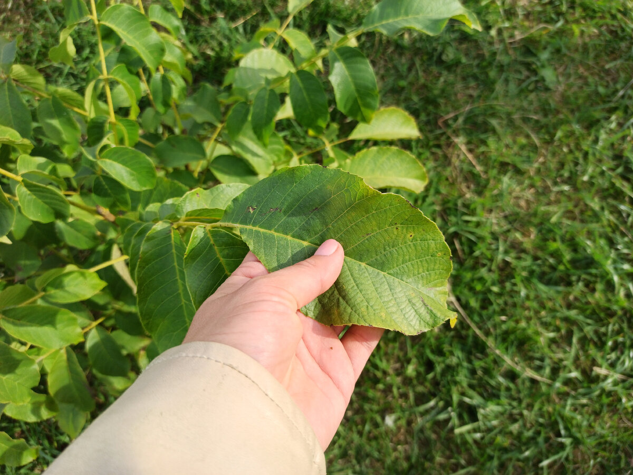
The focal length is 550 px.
[INFO] the green leaflet seen at (367, 239) width across: 78 millimetres.
[INFO] the green leaflet seen at (367, 239) range from camera: 307 millimetres.
[INFO] the green leaflet seen at (367, 239) longest visible dimension: 135 millimetres.
